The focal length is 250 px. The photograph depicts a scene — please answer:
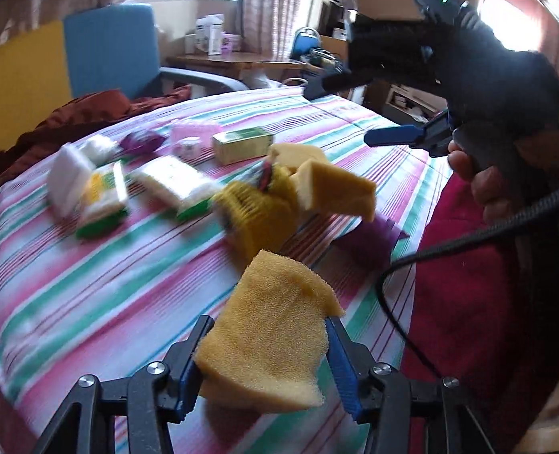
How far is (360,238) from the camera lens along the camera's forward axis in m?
0.192

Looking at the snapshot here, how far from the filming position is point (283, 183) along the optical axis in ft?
0.600

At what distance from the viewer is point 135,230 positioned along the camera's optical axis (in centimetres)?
18.7

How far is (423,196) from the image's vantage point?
317 millimetres

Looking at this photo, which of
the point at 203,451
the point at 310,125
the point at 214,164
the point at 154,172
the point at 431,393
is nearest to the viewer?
the point at 431,393

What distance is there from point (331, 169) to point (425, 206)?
0.202 meters

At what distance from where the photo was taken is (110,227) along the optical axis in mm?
181

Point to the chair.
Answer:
(110,51)

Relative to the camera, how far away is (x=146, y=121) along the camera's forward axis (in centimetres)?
35.3

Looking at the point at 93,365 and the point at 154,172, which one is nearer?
the point at 93,365

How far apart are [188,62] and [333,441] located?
4.184ft

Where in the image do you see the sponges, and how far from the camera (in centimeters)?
[332, 188], 17.8 centimeters

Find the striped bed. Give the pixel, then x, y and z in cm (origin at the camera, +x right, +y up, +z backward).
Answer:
(81, 279), at (-15.3, -3.6, -14.1)

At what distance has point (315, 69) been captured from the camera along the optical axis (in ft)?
4.776

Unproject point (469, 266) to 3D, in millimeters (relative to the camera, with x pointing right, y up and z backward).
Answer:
(130, -22, -128)

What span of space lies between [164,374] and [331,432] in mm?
105

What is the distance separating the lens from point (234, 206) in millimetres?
171

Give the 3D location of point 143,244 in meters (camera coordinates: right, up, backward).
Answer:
(-0.110, -0.012, -0.178)

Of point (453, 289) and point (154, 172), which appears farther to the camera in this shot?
point (154, 172)

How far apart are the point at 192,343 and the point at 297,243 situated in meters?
0.133
